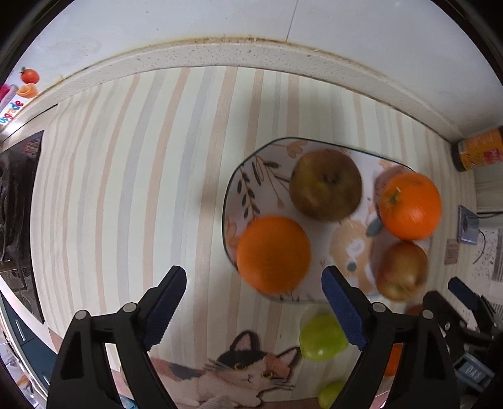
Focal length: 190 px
Turn this photo 90° to the right: does the small orange at (273, 253) end up above or below the red apple?
Answer: above
If pixels are streamed from the bottom row upward, does the brown pear arrive after the red apple?
Answer: yes
Suppose the small orange at (273, 253) is dragged straight away from the red apple. Which way does it move in the camera's view, left or right?
Answer: left
